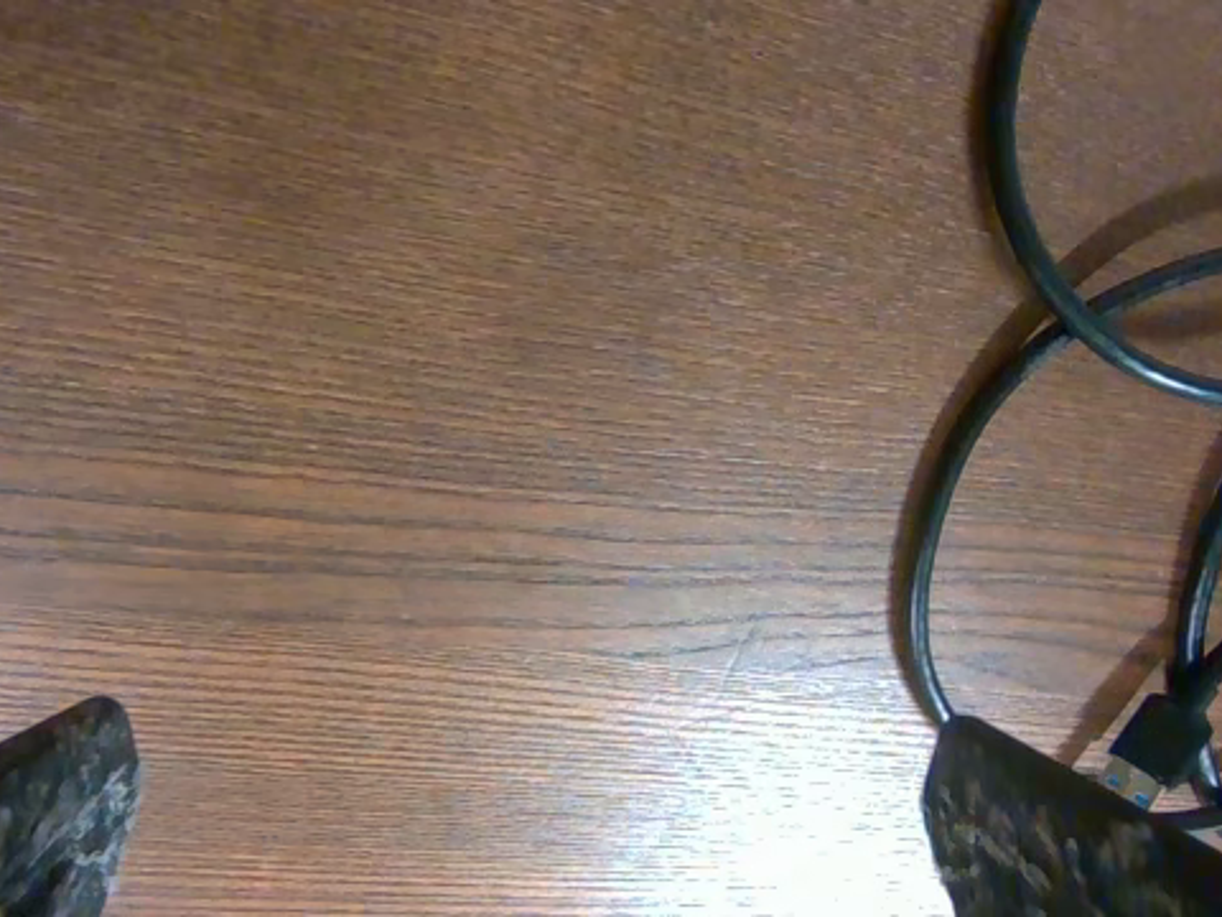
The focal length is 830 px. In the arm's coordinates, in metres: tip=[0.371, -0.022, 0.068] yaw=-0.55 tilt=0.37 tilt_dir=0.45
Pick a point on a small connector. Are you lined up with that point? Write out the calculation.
Small connector: pixel (1167, 734)
Going straight down, the gripper lands at: (466, 567)
Gap right in the image ~ 0.176 m
Gap up in the image ~ -0.050 m
Image right, in the arm's axes = (cos(yaw), sin(yaw)) = (cos(-0.55), sin(-0.55)) = (0.853, -0.523)
Image up, in the arm's axes = (-sin(yaw), cos(yaw)) = (0.523, 0.853)
Move = gap right * image right + gap up * image up = 0.176 * (0.853, -0.523) + (-0.050) * (0.523, 0.853) = (0.124, -0.135) m
Target = tip + move = (0.371, -0.022) + (0.124, -0.135) = (0.495, -0.157) m
Distance to move = sqrt(0.124**2 + (-0.135)**2) = 0.183 m
Lined up (within 0.02 m)? 0.183 >= 0.02, so no
